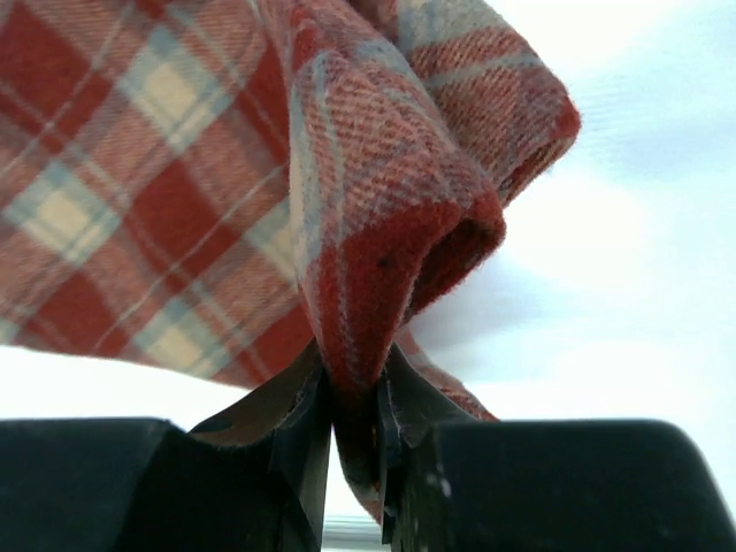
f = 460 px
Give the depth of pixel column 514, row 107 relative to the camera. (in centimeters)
10
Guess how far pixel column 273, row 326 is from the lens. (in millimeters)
225
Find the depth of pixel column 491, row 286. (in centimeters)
23
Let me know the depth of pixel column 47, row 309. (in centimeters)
24
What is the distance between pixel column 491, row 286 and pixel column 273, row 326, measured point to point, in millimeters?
114
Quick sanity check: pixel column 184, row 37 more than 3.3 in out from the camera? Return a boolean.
True
